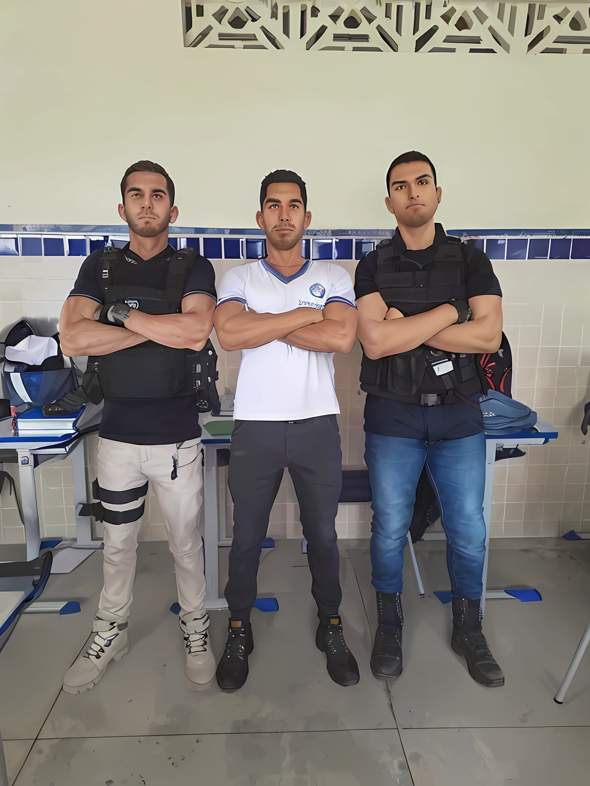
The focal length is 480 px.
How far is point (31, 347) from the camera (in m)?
2.504
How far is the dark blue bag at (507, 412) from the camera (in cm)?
225.4
